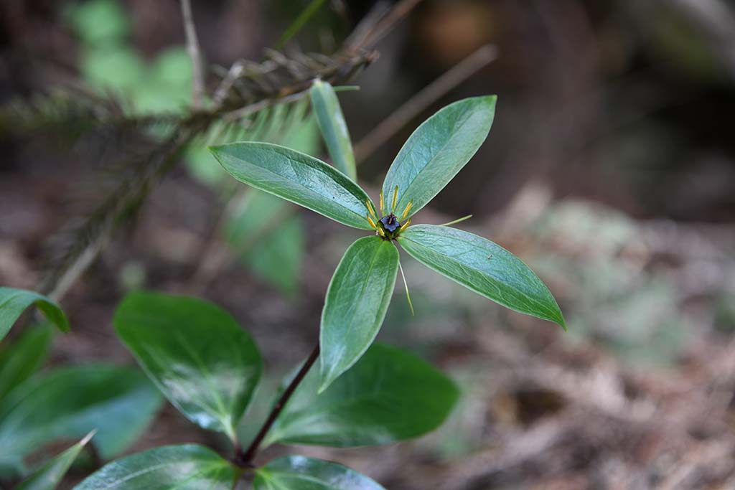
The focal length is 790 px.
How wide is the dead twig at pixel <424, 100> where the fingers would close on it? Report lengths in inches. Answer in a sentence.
Edge to edge, the dead twig at pixel <424, 100> spans 0.3 inches.
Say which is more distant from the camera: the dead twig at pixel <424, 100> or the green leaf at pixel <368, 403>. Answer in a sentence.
Seen from the camera, of the dead twig at pixel <424, 100> and the green leaf at pixel <368, 403> the further one is the dead twig.
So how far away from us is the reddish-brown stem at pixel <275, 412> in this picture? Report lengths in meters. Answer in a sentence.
The distance from the camera to the reddish-brown stem at pixel <275, 412> is 0.265 meters.
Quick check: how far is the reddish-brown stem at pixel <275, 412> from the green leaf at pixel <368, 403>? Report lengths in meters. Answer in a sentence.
Between the reddish-brown stem at pixel <275, 412> and the green leaf at pixel <368, 403>, the distance is 0.039 meters.
